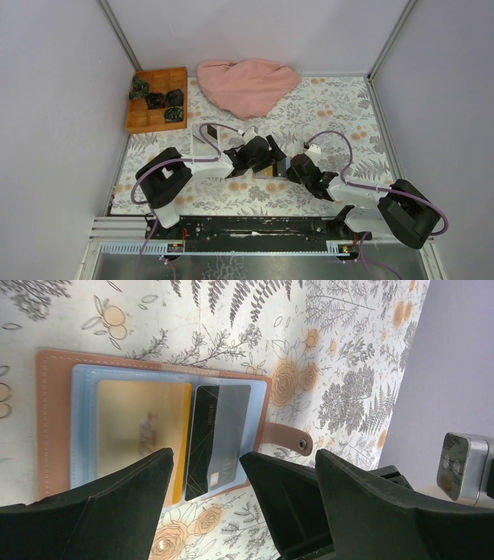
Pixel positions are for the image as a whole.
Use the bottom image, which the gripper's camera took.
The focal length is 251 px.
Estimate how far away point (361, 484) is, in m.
0.092
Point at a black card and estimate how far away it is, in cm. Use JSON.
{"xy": [203, 432], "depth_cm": 17.5}
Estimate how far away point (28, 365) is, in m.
0.111
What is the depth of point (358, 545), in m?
0.094
